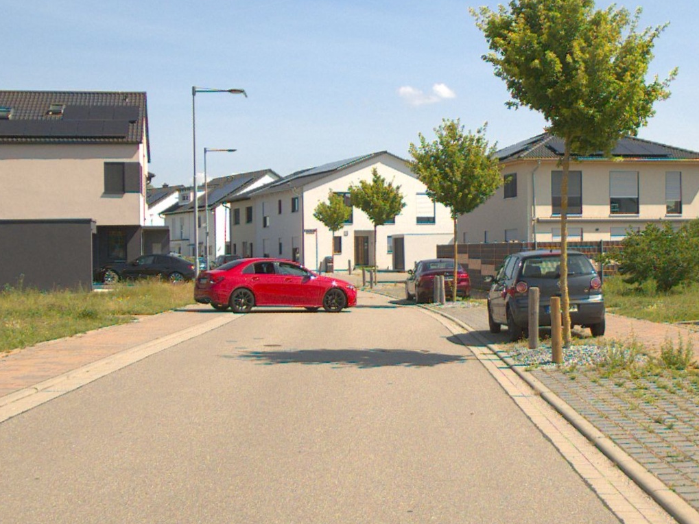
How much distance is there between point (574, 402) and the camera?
36.1 ft

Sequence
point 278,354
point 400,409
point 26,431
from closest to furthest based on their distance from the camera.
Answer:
point 26,431, point 400,409, point 278,354

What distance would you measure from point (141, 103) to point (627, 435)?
4938cm

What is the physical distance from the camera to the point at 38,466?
801 cm

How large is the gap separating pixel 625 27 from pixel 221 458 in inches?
367

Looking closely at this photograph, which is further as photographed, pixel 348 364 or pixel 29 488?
pixel 348 364

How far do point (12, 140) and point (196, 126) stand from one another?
19471 millimetres

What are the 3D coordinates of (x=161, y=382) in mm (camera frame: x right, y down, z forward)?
(-2170, 1327, 12965)

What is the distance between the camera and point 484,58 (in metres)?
16.1

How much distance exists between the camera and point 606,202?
5566 centimetres

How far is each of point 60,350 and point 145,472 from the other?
9.38 meters

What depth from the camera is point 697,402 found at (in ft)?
34.6

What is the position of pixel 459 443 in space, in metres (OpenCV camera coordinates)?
(0.89, 1.39, 8.89)

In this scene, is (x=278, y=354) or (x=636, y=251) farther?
(x=636, y=251)

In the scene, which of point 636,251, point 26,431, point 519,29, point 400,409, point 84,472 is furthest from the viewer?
point 636,251

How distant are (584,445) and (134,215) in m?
45.0

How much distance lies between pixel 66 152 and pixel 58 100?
16.9ft

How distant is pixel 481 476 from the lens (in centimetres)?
756

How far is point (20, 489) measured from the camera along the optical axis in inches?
285

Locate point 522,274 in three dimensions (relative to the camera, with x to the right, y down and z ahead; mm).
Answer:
(2905, 204, 18462)

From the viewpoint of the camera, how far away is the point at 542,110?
1523cm

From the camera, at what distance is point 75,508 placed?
6.72 meters

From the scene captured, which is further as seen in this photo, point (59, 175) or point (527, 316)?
point (59, 175)
